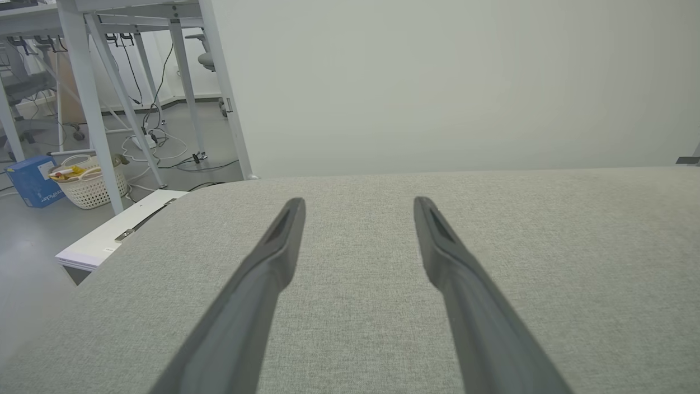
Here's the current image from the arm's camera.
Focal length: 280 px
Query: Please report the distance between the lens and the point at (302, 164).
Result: ~74.7cm
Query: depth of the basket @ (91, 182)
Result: ~108.4cm
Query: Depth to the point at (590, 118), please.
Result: ~62.4cm
